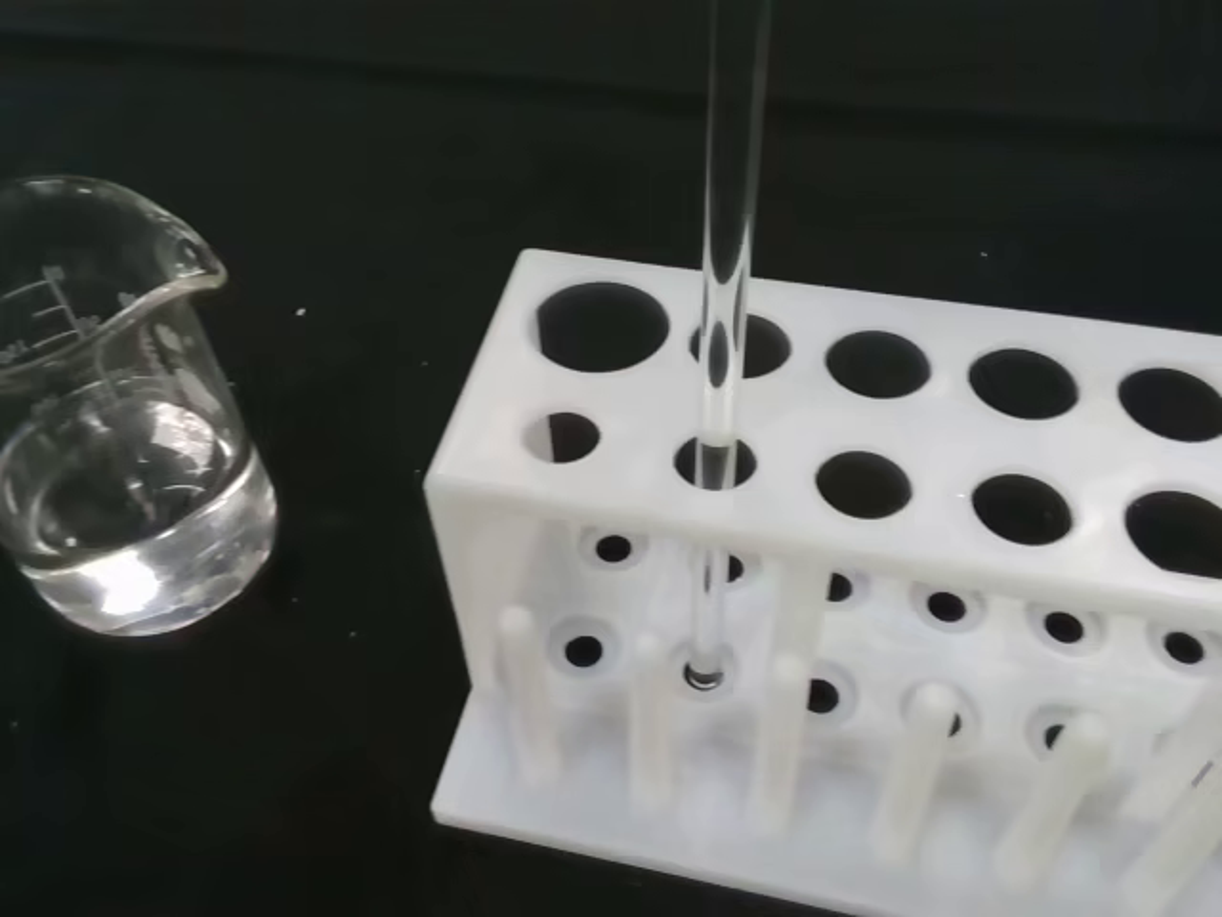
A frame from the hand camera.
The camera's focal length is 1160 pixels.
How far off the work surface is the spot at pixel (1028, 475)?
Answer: about 8.8 cm
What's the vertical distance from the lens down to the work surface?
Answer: about 26.1 cm
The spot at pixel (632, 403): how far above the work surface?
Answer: about 8.9 cm
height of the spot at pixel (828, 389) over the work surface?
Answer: about 8.9 cm
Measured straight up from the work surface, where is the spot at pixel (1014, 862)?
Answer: about 1.6 cm
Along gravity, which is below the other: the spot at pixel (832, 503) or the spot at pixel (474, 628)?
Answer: the spot at pixel (474, 628)
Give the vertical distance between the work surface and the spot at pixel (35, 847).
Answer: about 0.0 cm
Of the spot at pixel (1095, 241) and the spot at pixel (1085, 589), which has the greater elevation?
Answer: the spot at pixel (1085, 589)
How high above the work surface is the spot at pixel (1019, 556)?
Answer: about 9.0 cm
